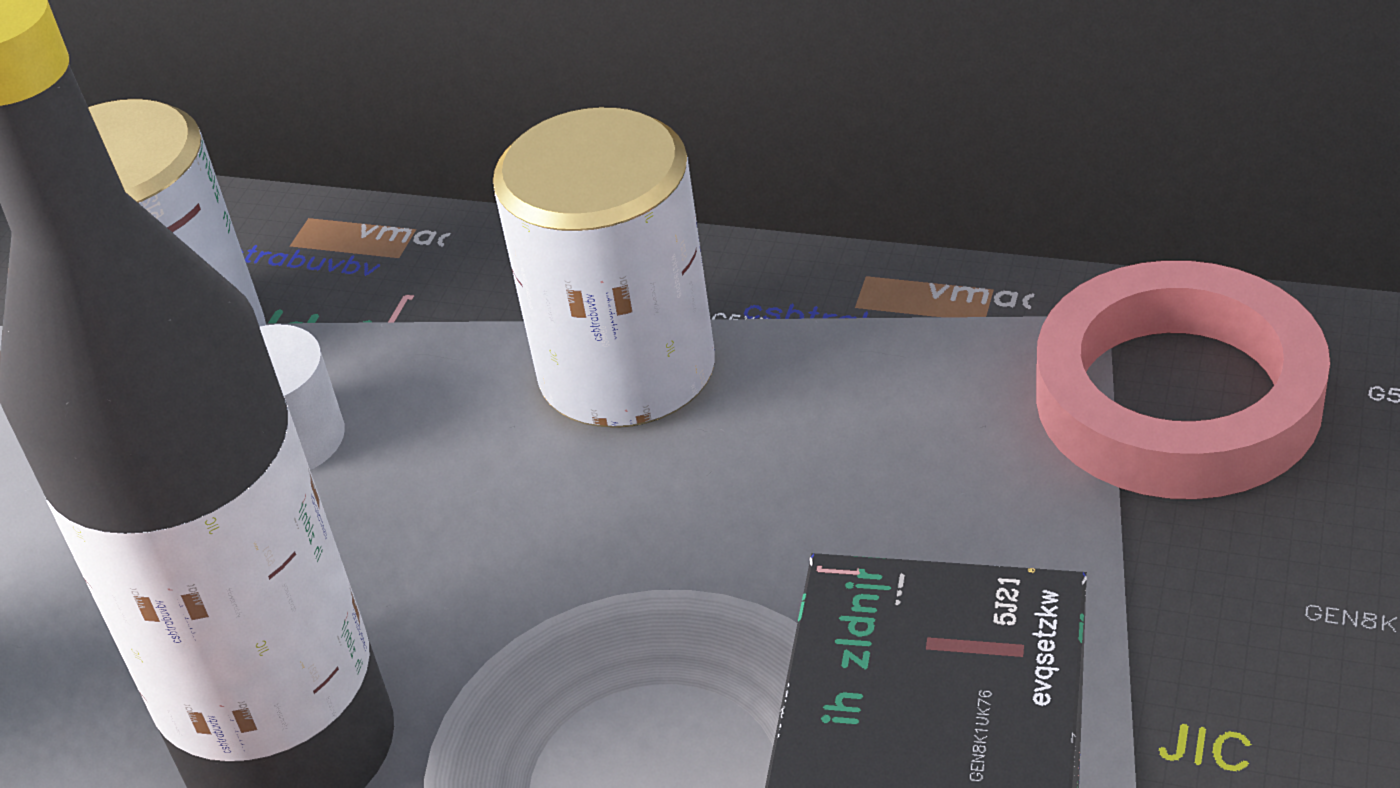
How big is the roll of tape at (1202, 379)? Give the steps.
Physical span ≈ 10.7 cm
Edge pixels: (1037, 377), (1326, 382)
Span in the image = √((1326 − 1037)² + (382 − 377)²) = 289 px
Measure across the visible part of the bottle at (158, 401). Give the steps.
Physical span ≈ 7.3 cm
Edge pixels: (23, 450), (271, 362)
Span in the image = √((271 − 23)² + (450 − 362)²) = 263 px
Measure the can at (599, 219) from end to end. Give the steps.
Physical span ≈ 12.6 cm
Edge pixels: (578, 110), (640, 424)
Span in the image = √((640 − 578)² + (424 − 110)²) = 320 px
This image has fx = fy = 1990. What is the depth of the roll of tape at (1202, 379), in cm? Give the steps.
Depth = focal length × physical span ÷ span in the image = 1990 × 10.7 ÷ 289 = 73.7 cm
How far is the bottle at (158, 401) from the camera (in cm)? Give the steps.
Depth = focal length × physical span ÷ span in the image = 1990 × 7.3 ÷ 263 = 55.2 cm
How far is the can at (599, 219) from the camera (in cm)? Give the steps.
Depth = focal length × physical span ÷ span in the image = 1990 × 12.6 ÷ 320 = 78.4 cm
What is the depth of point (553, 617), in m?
0.710
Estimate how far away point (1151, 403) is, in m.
0.781
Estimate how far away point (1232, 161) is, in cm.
110.7
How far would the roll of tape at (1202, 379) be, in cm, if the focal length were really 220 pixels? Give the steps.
Depth = focal length × physical span ÷ span in the image = 220 × 10.7 ÷ 289 = 8.1 cm
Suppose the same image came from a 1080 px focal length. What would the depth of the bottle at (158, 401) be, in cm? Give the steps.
Depth = focal length × physical span ÷ span in the image = 1080 × 7.3 ÷ 263 = 30.0 cm
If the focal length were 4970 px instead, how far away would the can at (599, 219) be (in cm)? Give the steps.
Depth = focal length × physical span ÷ span in the image = 4970 × 12.6 ÷ 320 = 195.7 cm
